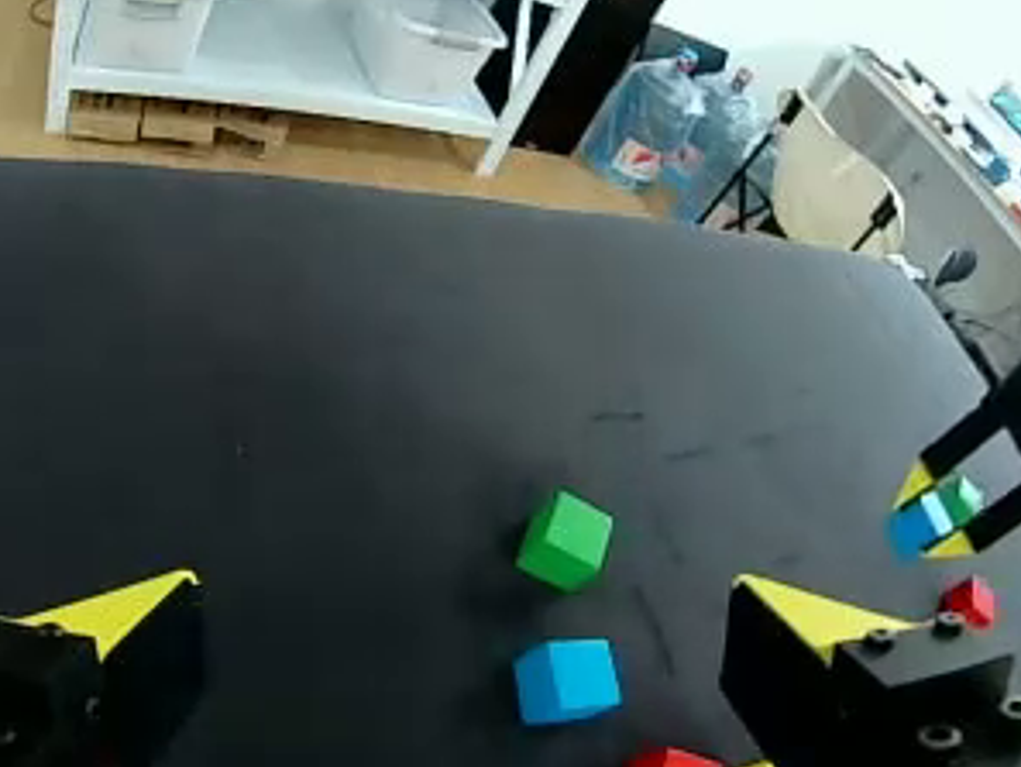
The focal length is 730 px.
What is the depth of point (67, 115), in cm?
137.3
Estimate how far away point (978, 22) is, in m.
2.58
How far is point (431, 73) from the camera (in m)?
1.68
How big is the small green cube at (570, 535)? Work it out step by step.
True span ≈ 4.1 cm
Opposite edges: (547, 582), (587, 502)
Span in pixels = √((587 - 547)² + (582 - 502)²) = 89 px
